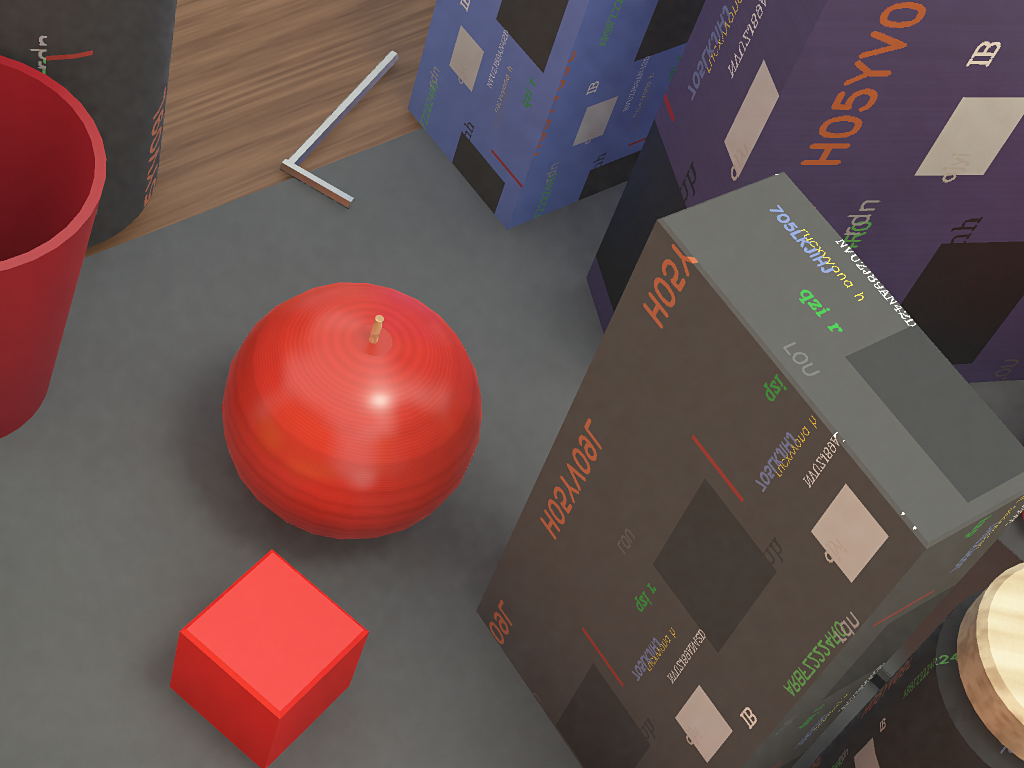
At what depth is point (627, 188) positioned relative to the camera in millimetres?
583

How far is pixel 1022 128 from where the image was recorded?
1.690 feet

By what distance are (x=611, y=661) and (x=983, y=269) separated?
0.660ft

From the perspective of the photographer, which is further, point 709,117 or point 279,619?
point 709,117

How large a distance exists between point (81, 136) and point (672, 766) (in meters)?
0.239

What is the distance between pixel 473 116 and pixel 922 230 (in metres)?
0.167

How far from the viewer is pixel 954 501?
0.358 metres

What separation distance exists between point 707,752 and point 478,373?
0.597 ft

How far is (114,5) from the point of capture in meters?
0.490

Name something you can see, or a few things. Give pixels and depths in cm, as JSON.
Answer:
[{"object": "hex key", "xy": [327, 128], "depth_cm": 63.2}]

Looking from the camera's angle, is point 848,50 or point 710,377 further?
point 848,50

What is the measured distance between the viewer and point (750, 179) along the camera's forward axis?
1.659 feet

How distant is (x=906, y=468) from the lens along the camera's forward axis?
1.183 feet

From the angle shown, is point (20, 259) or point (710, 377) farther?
point (20, 259)

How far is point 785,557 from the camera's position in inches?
15.39

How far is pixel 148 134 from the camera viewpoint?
21.84 inches

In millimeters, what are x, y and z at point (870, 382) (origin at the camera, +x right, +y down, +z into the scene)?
(78, 0, 372)

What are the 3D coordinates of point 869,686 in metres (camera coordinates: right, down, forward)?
(0.114, 0.097, 0.551)
